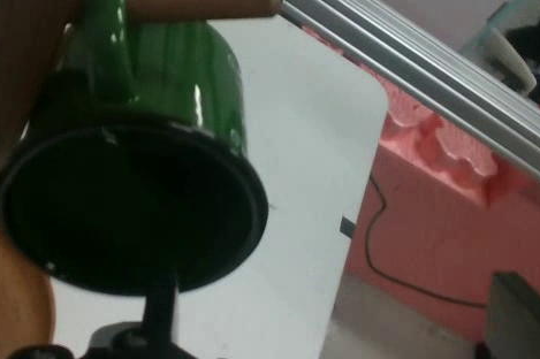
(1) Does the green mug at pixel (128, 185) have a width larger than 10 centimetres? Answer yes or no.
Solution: no
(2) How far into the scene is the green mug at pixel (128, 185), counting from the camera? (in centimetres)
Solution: 27.1
